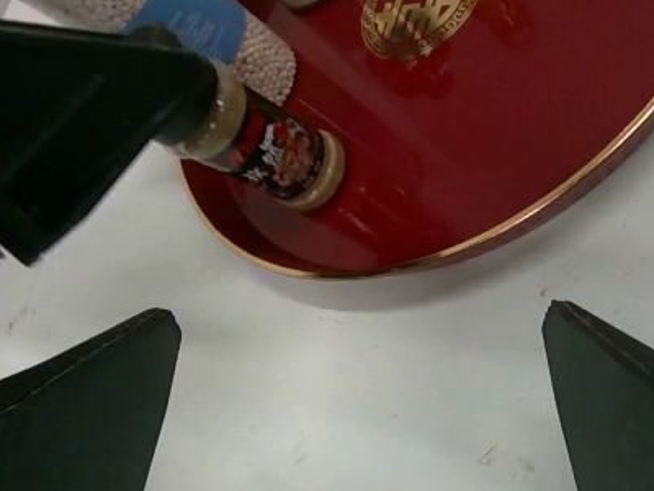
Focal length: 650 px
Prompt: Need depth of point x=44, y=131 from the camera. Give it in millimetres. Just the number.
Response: 195

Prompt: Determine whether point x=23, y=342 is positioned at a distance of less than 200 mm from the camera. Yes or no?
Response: No.

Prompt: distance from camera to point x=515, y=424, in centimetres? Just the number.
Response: 21.7

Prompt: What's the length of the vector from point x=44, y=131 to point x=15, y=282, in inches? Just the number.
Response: 12.7

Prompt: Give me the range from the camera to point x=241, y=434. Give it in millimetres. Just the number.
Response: 295

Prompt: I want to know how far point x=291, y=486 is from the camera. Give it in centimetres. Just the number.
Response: 26.8

